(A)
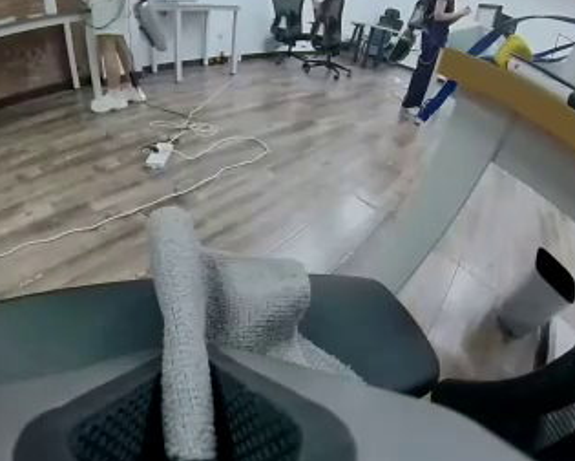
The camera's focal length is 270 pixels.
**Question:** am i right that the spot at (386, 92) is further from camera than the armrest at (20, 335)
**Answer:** Yes

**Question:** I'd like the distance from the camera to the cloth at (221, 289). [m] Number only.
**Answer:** 0.12

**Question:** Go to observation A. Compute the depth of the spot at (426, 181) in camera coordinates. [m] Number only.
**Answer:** 0.28

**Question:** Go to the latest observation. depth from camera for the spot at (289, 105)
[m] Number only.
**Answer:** 2.30

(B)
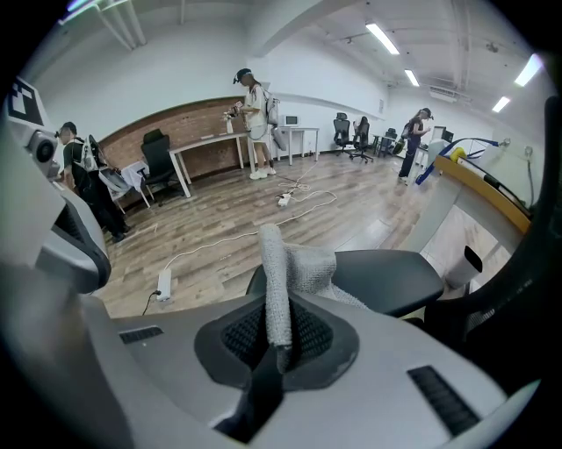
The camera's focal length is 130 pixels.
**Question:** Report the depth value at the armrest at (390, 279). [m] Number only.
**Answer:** 0.11

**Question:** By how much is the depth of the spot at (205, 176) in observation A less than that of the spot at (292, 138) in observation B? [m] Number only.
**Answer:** 1.49

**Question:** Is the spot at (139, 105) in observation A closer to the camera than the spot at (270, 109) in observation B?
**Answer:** No

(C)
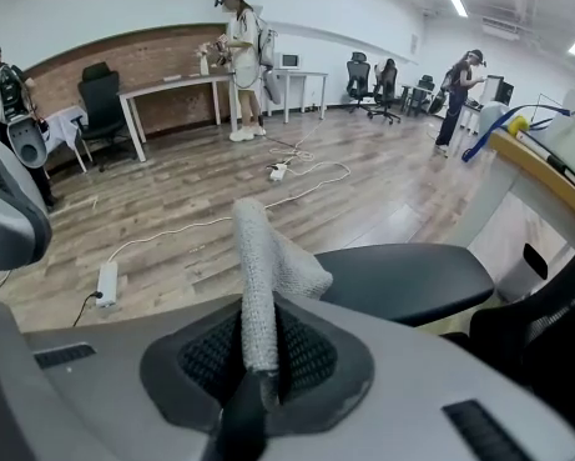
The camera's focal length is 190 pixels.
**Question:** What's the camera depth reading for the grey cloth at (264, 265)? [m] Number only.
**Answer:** 0.10

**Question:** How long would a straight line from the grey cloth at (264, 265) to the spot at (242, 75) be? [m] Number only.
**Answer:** 2.06

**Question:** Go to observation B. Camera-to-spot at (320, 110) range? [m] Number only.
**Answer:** 2.58

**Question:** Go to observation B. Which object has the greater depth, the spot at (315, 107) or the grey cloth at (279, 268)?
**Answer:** spot at (315, 107)

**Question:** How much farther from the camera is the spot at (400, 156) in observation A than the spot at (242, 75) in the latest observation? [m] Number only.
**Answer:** 0.50

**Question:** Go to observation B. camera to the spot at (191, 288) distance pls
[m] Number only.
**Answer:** 0.73

